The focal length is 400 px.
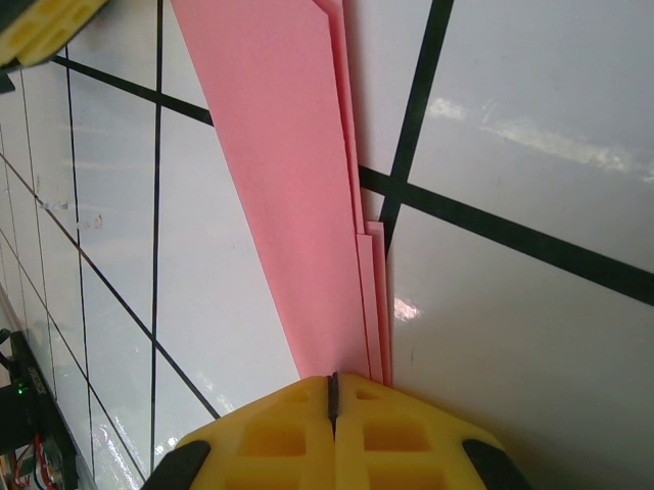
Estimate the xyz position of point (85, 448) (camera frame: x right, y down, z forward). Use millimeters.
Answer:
(-191, 158, 317)

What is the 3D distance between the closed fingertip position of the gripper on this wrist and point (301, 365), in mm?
13

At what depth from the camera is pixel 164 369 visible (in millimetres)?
172

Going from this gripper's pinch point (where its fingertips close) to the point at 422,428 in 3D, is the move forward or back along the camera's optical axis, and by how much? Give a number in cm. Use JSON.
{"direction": "back", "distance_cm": 2.5}

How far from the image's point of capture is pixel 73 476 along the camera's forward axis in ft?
1.176

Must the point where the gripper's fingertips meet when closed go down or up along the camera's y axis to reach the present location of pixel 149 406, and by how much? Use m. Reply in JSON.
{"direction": "down", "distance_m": 0.042}

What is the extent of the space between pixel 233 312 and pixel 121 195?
0.293 ft

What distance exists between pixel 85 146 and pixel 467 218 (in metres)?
0.197

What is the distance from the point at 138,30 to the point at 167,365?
0.421 ft

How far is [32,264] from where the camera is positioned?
0.348 metres

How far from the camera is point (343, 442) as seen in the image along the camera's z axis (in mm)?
63

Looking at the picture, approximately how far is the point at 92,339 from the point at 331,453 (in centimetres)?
23.9

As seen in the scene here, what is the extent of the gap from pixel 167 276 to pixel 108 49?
92 mm

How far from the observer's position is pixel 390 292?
80 millimetres

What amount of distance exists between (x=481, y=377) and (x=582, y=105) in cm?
4.5

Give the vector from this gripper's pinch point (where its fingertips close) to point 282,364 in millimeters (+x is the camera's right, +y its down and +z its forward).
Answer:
(-14, -3, 18)

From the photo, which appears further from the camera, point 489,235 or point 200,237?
point 200,237

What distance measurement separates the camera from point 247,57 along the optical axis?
9.3cm

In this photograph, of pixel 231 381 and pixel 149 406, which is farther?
pixel 149 406

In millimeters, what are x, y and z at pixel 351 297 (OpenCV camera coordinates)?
(5, 10, 85)

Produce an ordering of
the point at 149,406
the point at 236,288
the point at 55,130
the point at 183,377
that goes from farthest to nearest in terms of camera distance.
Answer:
the point at 55,130
the point at 149,406
the point at 183,377
the point at 236,288

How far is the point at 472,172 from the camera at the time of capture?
6.5cm

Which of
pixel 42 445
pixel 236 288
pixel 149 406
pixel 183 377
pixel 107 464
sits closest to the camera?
pixel 236 288

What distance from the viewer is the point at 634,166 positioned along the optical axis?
5.0cm

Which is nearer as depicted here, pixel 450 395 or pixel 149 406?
pixel 450 395

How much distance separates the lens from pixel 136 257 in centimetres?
17.2

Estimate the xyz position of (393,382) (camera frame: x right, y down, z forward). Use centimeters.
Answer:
(1.4, 2.8, 8.4)
